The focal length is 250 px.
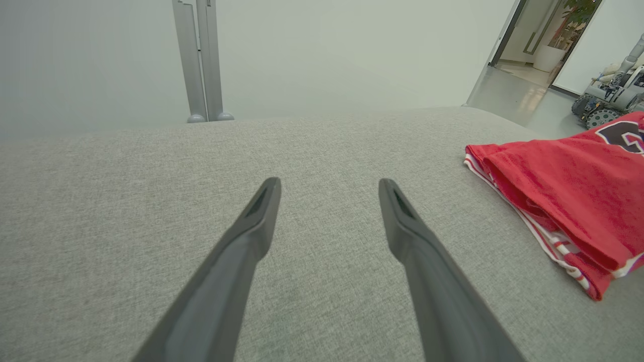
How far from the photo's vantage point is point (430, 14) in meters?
0.69

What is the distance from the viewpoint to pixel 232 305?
65 millimetres

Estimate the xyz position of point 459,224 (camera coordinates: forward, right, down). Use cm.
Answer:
(21.3, 12.1, 4.6)

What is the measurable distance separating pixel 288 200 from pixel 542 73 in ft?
15.54

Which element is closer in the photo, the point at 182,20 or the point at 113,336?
the point at 113,336

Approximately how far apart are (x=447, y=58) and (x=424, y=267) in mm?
942

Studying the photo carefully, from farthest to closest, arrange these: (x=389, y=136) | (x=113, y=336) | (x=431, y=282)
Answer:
(x=389, y=136), (x=113, y=336), (x=431, y=282)

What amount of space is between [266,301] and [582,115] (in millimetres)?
3053

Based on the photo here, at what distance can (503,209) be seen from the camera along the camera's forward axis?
242 mm

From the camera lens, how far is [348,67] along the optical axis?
678 millimetres

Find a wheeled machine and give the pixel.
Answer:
[603, 95]

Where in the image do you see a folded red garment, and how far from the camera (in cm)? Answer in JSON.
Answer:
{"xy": [569, 186], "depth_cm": 22.7}

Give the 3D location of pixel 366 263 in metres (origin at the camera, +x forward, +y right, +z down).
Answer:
(0.167, 0.031, 0.062)

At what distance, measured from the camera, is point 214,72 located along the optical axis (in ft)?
1.78

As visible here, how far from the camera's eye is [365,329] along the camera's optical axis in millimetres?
135

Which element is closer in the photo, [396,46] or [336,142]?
[336,142]

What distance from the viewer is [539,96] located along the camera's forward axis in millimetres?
2841

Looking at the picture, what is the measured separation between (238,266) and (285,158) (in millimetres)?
189

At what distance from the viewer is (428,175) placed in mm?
268
